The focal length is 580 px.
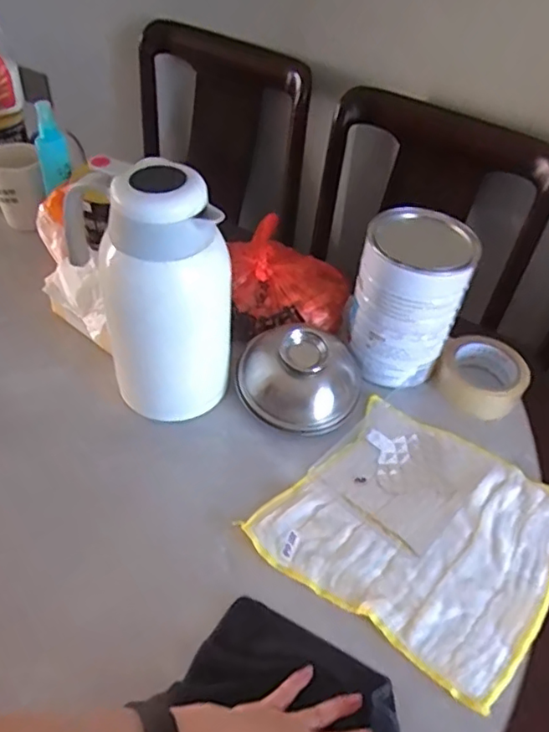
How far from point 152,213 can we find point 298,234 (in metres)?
0.756

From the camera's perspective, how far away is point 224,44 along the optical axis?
44.56 inches

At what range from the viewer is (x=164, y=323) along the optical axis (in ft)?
1.942

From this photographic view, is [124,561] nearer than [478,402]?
Yes

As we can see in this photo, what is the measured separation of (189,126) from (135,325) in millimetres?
873

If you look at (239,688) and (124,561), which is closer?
(239,688)

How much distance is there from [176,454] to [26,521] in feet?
0.544

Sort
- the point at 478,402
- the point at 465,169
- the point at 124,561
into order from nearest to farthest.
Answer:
1. the point at 124,561
2. the point at 478,402
3. the point at 465,169

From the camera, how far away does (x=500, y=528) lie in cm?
60.4

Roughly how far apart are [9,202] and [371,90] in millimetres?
641

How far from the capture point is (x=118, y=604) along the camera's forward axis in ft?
1.753

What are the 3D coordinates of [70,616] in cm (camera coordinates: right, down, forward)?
(-18.4, 22.5, 52.4)

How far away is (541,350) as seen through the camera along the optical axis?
111.8 centimetres

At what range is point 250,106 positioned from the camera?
3.912 feet

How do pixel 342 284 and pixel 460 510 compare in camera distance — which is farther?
pixel 342 284

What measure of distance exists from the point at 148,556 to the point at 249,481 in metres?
0.129

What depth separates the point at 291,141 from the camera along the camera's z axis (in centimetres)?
115.5

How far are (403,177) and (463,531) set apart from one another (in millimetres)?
710

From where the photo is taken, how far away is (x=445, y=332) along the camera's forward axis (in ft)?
2.275

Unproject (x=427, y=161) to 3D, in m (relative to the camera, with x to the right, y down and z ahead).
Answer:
(0.276, -0.370, 1.048)

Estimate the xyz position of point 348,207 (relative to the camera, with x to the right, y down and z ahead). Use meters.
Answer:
(0.149, -0.320, 1.170)

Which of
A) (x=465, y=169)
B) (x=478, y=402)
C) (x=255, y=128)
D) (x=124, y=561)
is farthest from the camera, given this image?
(x=255, y=128)

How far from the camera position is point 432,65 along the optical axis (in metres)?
1.081
